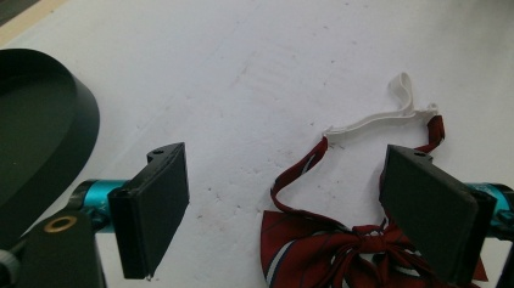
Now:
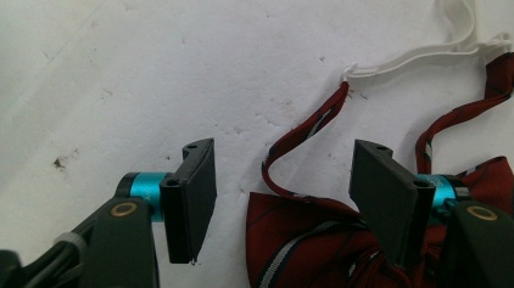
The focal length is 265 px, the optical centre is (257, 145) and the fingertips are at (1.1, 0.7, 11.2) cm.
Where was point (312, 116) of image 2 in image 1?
[303, 158]
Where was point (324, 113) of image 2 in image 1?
[311, 156]
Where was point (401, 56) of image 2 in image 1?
[362, 120]
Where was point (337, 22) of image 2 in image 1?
[322, 101]
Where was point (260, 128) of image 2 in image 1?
[270, 169]
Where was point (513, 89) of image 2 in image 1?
[441, 138]
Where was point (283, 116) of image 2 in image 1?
[286, 161]
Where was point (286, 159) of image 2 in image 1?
[289, 190]
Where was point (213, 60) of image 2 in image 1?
[240, 127]
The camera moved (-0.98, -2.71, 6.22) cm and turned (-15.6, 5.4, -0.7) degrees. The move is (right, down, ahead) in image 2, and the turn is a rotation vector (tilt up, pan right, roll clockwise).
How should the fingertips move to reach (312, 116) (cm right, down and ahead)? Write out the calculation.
In image 1: (303, 158)
Lens distortion: small
Without the rotation = (303, 158) rotated by (15.6, -5.4, 0.7) degrees = (279, 85)
Disparity in x = 279 - 312 = -33 px
Pixels from centre = 279 - 257 = 22 px
Depth = (focal length * move right - pixels from centre * move ahead) / disparity = (265 * (-0.98) - 22 * 6.22) / (-33) = (-259.7 - 136.84) / (-33) = -396.54 / (-33) = 12.0 cm
Right of the camera = (x - centre x) * depth / focal length = (312 - 257) * 12.0 / 265 = 2.5 cm
Down from the camera = (y - centre y) * depth / focal length = (116 - 145) * 12.0 / 265 = -1.3 cm
From the fingertips = (right, down, depth) - fingertips = (2.5, -1.3, 12.0) - (1.1, 0.7, 11.2) = (1.4, -2.0, 0.8) cm
Between the fingers? maybe
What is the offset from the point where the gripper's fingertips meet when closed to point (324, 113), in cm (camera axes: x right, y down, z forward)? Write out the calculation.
In image 1: (311, 156)
Lens distortion: small
Without the rotation = (311, 156) rotated by (15.6, -5.4, 0.7) degrees = (287, 84)
Disparity in x = 287 - 324 = -37 px
Pixels from centre = 287 - 257 = 30 px
Depth = (focal length * move right - pixels from centre * move ahead) / disparity = (265 * (-0.98) - 30 * 6.22) / (-37) = (-259.7 - 186.6) / (-37) = -446.3 / (-37) = 12.1 cm
Right of the camera = (x - centre x) * depth / focal length = (324 - 257) * 12.1 / 265 = 3.1 cm
Down from the camera = (y - centre y) * depth / focal length = (113 - 145) * 12.1 / 265 = -1.5 cm
From the fingertips = (right, down, depth) - fingertips = (3.1, -1.5, 12.1) - (1.1, 0.7, 11.2) = (2.0, -2.2, 0.9) cm
Between the fingers? maybe
